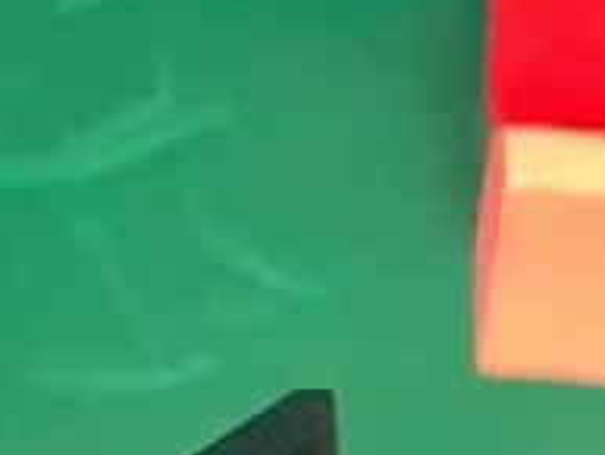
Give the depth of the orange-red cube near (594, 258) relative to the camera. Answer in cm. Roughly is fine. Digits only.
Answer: 11
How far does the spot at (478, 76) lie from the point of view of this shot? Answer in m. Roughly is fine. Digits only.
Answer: 0.14
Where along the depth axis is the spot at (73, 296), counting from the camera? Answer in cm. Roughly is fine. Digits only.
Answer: 18
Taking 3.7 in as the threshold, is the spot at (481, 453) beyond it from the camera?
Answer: Yes
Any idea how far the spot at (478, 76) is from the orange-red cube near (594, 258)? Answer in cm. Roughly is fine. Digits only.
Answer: 4
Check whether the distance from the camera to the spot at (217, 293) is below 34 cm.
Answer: Yes
